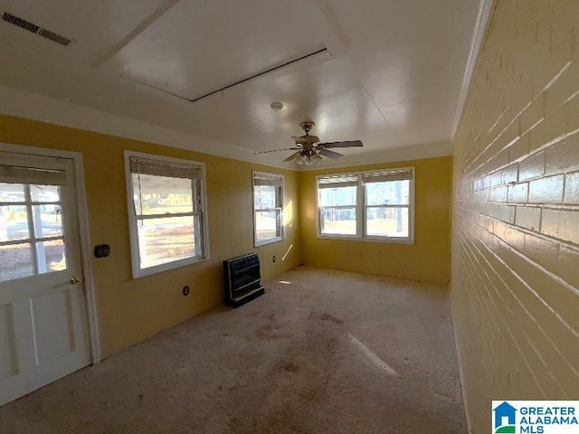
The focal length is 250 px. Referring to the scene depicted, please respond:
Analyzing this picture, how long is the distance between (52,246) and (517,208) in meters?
3.11

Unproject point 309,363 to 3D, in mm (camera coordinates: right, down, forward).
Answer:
(187, 1352, 2266)

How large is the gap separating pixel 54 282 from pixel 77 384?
884mm

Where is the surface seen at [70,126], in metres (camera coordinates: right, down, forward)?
(-1.96, -0.81, 2.21)

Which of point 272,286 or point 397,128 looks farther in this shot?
point 272,286

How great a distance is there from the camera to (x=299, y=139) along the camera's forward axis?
267 centimetres

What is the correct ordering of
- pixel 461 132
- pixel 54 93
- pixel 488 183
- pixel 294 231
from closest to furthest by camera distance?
1. pixel 488 183
2. pixel 54 93
3. pixel 461 132
4. pixel 294 231

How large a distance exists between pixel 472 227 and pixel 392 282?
10.1ft

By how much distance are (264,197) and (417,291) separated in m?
3.08

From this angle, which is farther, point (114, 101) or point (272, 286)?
point (272, 286)

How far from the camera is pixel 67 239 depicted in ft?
7.28

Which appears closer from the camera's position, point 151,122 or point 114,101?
point 114,101

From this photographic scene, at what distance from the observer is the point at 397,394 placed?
1877 millimetres

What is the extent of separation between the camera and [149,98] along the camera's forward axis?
6.92ft

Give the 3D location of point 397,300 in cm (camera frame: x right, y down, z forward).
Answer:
(159, 123, 362)

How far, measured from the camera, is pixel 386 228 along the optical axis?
15.7ft

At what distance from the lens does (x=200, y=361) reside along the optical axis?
234 cm

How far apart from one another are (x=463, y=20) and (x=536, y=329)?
1484mm

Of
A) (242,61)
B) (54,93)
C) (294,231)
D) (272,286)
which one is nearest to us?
(242,61)

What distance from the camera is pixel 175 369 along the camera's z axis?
223cm

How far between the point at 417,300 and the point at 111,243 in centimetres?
394

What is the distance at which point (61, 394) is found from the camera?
197 centimetres

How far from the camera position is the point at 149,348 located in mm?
2572
